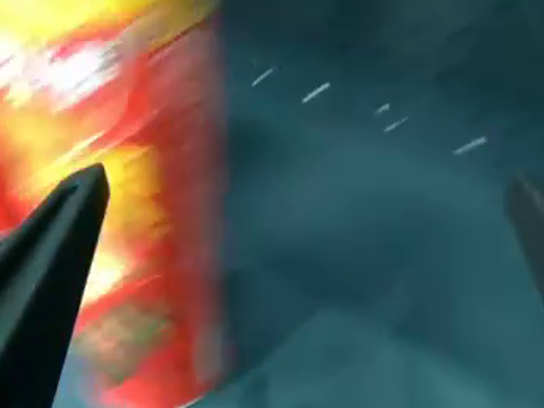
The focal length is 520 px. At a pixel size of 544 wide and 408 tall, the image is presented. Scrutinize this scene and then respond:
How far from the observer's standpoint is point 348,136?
1.441ft

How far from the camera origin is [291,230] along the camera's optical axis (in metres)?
0.35

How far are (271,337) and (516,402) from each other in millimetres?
124

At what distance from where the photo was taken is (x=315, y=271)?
12.45 inches

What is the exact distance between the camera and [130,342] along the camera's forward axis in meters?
0.21

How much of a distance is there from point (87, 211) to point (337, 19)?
32.5 cm

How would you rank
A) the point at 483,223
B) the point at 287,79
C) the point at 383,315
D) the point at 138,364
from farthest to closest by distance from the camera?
the point at 287,79
the point at 483,223
the point at 383,315
the point at 138,364

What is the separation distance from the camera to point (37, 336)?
0.08 m

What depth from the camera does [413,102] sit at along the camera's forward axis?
0.39 meters

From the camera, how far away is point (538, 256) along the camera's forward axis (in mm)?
108

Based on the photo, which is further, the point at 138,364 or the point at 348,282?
the point at 348,282

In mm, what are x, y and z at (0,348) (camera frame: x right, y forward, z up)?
(-38, 72, -20)

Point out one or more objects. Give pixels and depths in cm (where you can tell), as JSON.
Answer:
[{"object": "shelf floor", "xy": [404, 388], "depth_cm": 25.3}, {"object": "blurred red-and-yellow can", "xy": [86, 152]}]

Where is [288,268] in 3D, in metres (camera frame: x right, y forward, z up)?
(0.010, 0.318, -0.039)

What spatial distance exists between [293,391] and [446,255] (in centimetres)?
14.3

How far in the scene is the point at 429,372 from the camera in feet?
0.86

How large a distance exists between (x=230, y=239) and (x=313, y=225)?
0.06 meters
